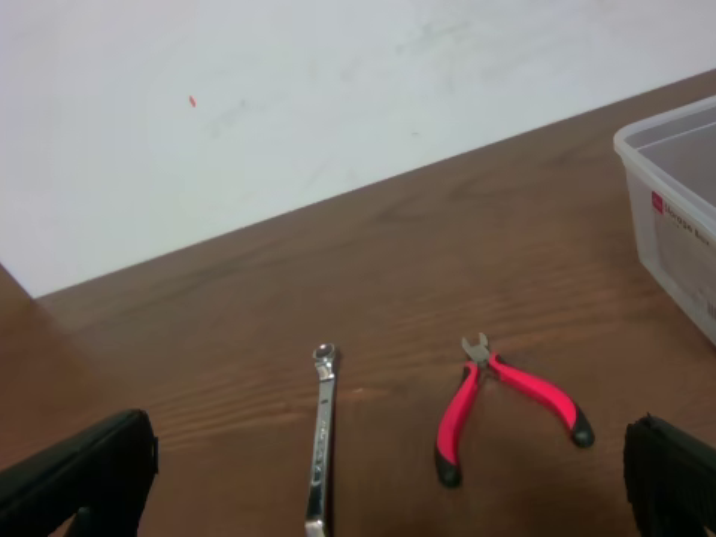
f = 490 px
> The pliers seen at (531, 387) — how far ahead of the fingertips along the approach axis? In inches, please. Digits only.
6.1
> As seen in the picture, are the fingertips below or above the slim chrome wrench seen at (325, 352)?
Below
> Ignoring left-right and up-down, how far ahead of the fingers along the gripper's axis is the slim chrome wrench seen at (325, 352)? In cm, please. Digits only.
23.4
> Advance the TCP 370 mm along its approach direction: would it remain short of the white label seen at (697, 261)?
No
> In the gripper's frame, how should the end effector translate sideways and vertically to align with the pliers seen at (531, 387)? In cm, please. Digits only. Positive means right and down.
[+8.4, +11.6]
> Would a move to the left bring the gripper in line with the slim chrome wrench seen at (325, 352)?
Yes
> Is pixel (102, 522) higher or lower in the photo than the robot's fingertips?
Lower
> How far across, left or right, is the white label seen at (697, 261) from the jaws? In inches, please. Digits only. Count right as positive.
+6.3
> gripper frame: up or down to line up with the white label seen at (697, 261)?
down
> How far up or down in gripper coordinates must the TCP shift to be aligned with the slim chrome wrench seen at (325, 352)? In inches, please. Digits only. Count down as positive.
+5.8
